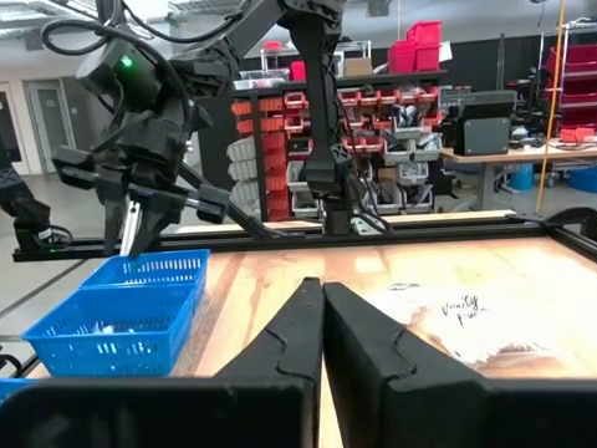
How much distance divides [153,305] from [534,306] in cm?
46.3

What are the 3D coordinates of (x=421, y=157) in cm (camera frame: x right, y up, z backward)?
(62.5, 34.2, -209.8)

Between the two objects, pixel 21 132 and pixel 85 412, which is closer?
pixel 85 412

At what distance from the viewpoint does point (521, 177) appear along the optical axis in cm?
361.0

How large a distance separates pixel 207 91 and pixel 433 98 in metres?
1.80

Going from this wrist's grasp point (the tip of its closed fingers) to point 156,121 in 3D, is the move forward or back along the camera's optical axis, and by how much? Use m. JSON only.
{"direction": "forward", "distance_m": 0.289}

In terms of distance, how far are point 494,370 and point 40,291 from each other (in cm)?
307.8

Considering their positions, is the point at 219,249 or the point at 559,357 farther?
the point at 219,249

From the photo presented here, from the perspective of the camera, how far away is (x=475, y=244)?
0.71 meters

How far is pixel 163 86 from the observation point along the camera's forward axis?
45.1 cm

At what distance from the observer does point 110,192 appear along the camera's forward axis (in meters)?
0.40

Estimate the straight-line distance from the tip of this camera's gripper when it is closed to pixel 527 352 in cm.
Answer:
38.7

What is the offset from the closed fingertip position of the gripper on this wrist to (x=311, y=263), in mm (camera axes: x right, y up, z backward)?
(15, -46, -562)

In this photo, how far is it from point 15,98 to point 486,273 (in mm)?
5563

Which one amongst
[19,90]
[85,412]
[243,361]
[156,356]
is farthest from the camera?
[19,90]

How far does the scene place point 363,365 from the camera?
67mm

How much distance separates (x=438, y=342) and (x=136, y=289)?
13.96 inches

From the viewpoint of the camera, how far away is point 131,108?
0.43 m

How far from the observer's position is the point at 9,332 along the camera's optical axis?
2.23 metres

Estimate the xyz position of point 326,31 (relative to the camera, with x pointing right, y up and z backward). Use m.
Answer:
(0.043, 0.298, -0.626)

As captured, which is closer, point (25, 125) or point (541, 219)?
point (541, 219)

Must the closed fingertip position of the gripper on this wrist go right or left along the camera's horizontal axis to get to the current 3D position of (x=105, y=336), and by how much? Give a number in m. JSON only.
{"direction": "left", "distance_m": 0.191}

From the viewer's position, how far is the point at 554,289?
1.754 ft

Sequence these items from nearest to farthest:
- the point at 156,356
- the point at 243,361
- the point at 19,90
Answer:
the point at 243,361, the point at 156,356, the point at 19,90

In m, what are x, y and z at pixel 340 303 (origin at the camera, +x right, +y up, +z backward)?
(0.009, -0.017, -0.087)

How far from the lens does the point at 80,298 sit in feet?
1.56

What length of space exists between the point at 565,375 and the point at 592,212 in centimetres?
43.5
